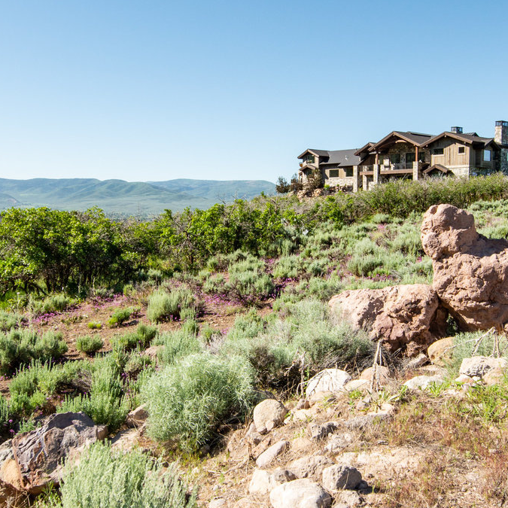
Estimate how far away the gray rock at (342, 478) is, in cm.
354.0
